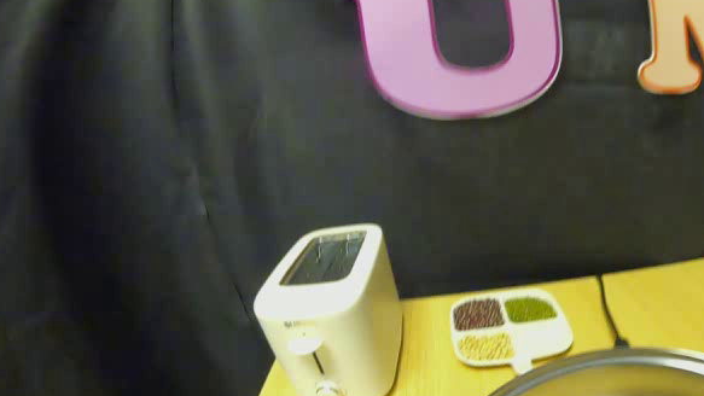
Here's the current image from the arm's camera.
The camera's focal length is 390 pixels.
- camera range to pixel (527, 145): 19.1 inches.
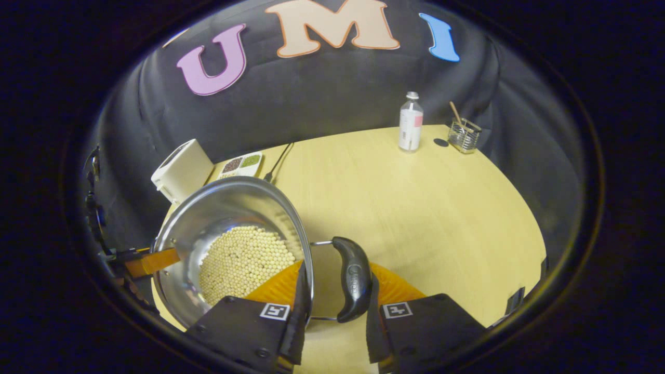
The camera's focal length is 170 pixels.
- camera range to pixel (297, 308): 2.5 inches.
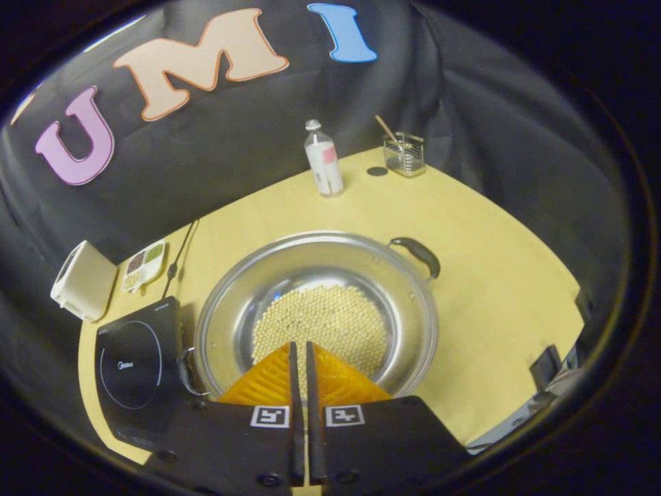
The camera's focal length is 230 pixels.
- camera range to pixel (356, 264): 11.4 inches.
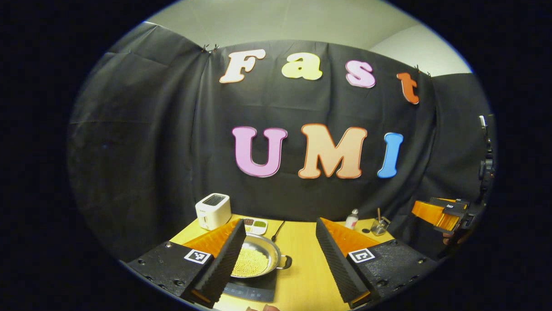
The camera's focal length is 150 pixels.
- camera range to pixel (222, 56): 28.4 inches.
